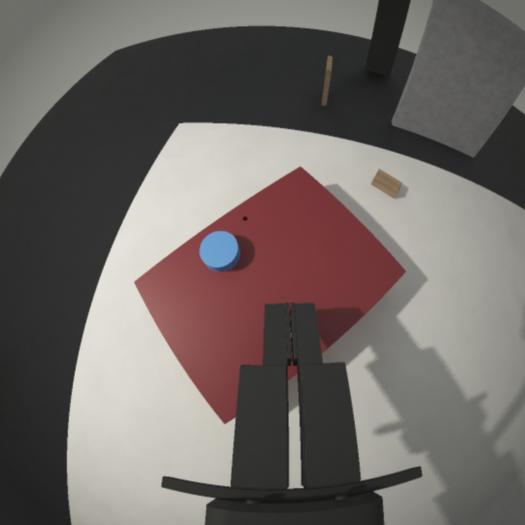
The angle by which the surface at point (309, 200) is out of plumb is 90°.
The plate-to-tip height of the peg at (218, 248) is 1.2 centimetres.
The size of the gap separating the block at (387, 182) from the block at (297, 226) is 8.2 centimetres.
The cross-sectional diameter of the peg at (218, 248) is 3.1 centimetres.
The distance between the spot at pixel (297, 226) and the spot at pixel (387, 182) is 14.4 centimetres.
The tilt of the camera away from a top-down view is 20°.
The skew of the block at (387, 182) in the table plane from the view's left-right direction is 36°.
